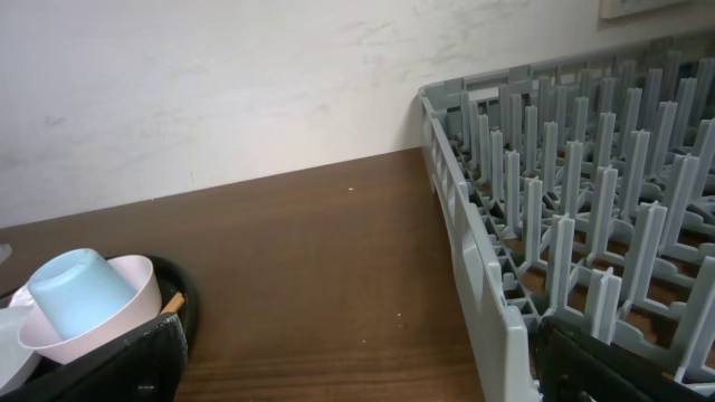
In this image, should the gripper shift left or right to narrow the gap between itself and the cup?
left
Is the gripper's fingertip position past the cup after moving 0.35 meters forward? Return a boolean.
true
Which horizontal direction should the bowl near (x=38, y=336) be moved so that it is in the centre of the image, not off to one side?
right
